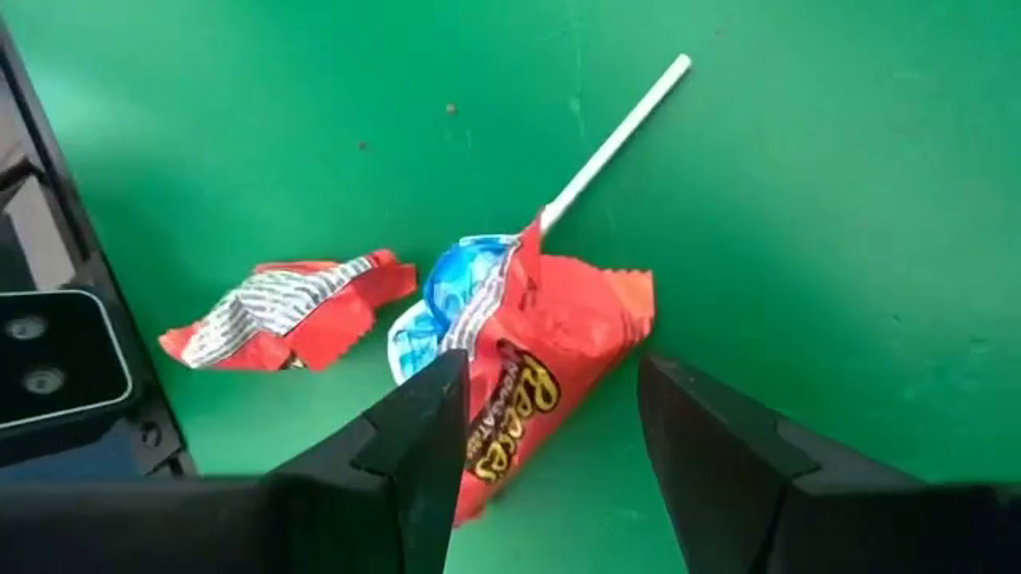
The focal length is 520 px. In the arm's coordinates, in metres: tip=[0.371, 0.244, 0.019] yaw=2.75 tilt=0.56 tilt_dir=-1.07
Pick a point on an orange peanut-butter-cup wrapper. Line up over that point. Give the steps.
Orange peanut-butter-cup wrapper: pixel (519, 391)
Where the gripper would land: (558, 373)
Offset right in the image ~ -0.004 m
Offset up in the image ~ -0.002 m
Image right, in the arm's axes = (cos(yaw), sin(yaw)) = (cos(2.75), sin(2.75)) = (-0.924, 0.382)
Image up, in the arm's axes = (-sin(yaw), cos(yaw)) = (-0.382, -0.924)
Move = offset right * image right + offset up * image up = -0.004 * (-0.924, 0.382) + (-0.002) * (-0.382, -0.924) = (0.004, 0.000) m
New position = tip + move = (0.371, 0.244) + (0.004, 0.000) = (0.375, 0.244) m
Length of the move = sqrt(0.004**2 + 0.000**2) = 0.004 m
Lined up to begin with (within 0.02 m)? 0.004 < 0.02, so yes
